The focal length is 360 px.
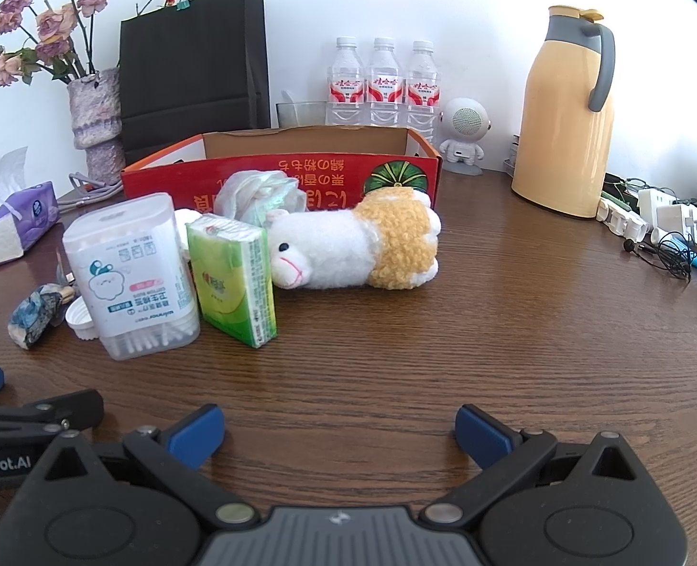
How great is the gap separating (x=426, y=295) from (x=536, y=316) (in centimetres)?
8.1

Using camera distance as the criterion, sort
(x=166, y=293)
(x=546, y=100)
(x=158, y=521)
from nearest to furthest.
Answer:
(x=158, y=521)
(x=166, y=293)
(x=546, y=100)

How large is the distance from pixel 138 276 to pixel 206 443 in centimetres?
10.0

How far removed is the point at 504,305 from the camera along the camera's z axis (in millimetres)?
236

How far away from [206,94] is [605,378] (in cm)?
61.4

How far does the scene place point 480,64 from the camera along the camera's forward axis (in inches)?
20.69

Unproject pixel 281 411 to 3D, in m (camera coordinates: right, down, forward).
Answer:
(-0.032, 0.060, 0.157)

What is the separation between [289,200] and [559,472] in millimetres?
252

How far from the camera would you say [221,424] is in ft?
0.419

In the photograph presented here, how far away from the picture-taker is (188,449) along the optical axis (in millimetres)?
94

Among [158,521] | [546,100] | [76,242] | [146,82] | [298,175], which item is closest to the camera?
[158,521]

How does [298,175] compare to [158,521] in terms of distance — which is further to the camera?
[298,175]

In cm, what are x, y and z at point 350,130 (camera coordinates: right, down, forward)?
(0.3, -23.2, 50.4)

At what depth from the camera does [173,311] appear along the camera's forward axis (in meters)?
0.180

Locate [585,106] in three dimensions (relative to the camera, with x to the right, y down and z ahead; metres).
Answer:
(0.305, -0.240, 0.344)

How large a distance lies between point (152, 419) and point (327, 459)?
0.295 feet

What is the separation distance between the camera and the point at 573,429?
144 mm

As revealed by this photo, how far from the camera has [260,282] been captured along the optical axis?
0.177 metres

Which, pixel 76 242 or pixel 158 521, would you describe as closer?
pixel 158 521

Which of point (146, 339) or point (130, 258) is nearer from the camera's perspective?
point (130, 258)

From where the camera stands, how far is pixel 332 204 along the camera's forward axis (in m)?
0.338

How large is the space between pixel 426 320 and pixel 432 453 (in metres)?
0.095

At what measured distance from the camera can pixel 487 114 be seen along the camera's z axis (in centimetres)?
52.7
